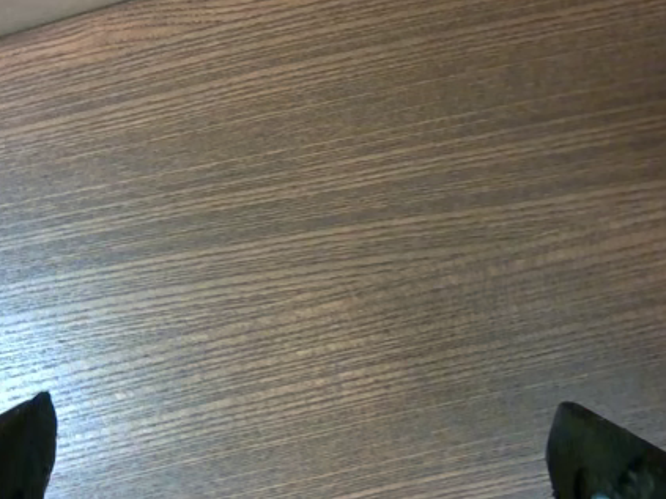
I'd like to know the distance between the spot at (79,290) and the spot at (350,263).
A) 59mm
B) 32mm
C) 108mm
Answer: C)
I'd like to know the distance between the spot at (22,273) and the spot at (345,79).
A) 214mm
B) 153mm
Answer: B)
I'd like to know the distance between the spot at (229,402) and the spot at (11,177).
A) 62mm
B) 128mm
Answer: B)
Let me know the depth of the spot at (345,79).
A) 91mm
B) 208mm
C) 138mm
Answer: B)
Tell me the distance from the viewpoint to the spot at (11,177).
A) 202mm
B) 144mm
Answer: A)
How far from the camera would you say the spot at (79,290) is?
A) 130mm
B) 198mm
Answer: B)
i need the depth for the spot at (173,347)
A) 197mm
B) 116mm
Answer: A)
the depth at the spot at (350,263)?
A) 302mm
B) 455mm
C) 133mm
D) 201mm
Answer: D)
